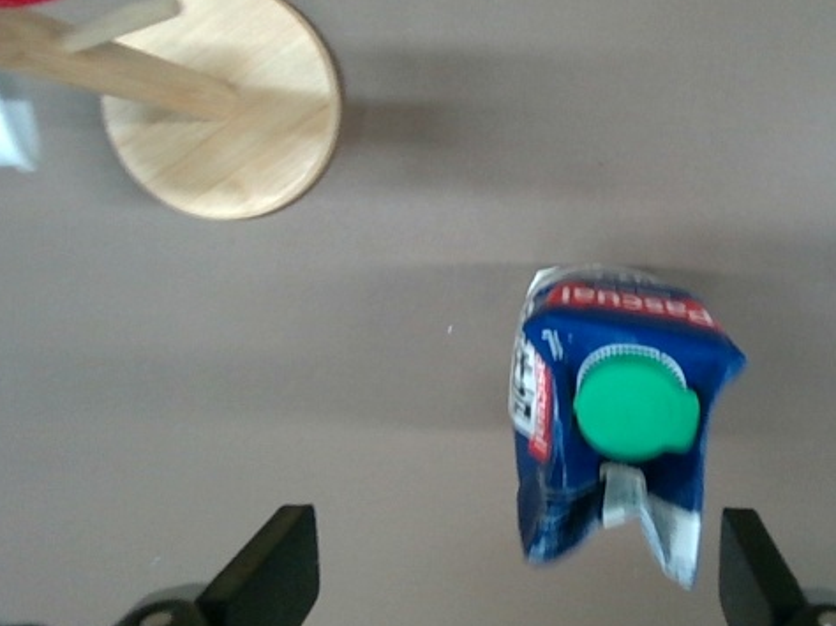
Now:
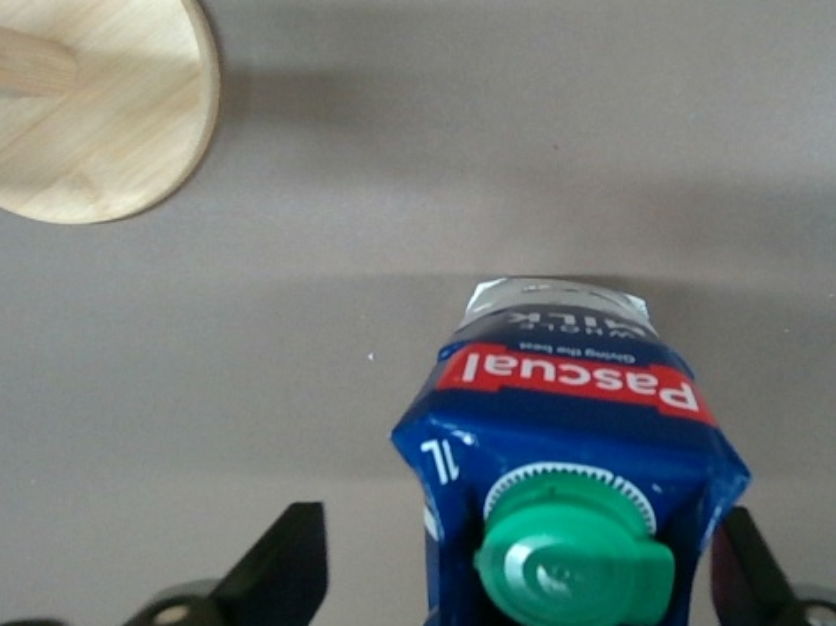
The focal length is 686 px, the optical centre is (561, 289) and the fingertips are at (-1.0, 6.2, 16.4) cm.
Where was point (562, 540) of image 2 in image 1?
[628, 391]
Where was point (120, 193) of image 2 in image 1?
[263, 195]
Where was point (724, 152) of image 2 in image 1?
[733, 169]
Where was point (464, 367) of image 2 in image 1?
[561, 294]
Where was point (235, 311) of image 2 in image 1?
[345, 290]
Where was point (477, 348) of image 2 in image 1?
[567, 284]
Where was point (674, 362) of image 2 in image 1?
[696, 304]
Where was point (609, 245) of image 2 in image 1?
[641, 242]
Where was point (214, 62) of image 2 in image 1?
[338, 96]
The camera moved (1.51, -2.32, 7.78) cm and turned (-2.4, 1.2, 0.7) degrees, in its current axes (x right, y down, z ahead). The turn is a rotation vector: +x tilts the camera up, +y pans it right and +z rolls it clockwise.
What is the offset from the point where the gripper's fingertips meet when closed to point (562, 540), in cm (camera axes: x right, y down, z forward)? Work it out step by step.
In image 1: (628, 391)
Lens distortion: small
Without the rotation = (628, 391) rotated by (2.4, -1.2, -0.7) degrees = (614, 361)
Disparity in y = 361 - 540 = -179 px
Pixels from centre = 361 - 289 = 72 px
Depth = (focal length · move down - pixels from centre · move ahead) / disparity = (686 · (-2.32) - 72 · 7.78) / (-179) = (-1591.52 - 560.16) / (-179) = -2151.68 / (-179) = 12.0 cm
Right of the camera = (x - centre x) · depth / focal length = (562 - 561) · 12.0 / 686 = 0.0 cm
Down from the camera = (y - centre y) · depth / focal length = (540 - 289) · 12.0 / 686 = 4.4 cm
From the fingertips = (right, down, depth) - fingertips = (0.0, 4.4, 12.0) - (-1.0, 6.2, 16.4) = (1.0, -1.8, -4.4) cm
Is that point where the fingertips would close? no
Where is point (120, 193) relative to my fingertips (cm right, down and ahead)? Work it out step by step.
In image 1: (263, 195)
Lens distortion: small
Without the rotation = (263, 195) rotated by (2.4, -1.2, -0.7) degrees = (242, 168)
Disparity in x = 242 - 120 = 122 px
Pixels from centre = 242 - 561 = -319 px
Depth = (focal length · move right - pixels from centre · move ahead) / disparity = (686 · 1.51 - (-319) · 7.78) / 122 = (1035.86 - (-2481.82)) / 122 = 3517.68 / 122 = 28.8 cm
Right of the camera ≈ -18.7 cm
Down from the camera ≈ -4.1 cm
From the fingertips = (right, down, depth) - fingertips = (-18.7, -4.1, 28.8) - (-1.0, 6.2, 16.4) = (-17.7, -10.3, 12.4) cm
Is that point where the fingertips would close? no
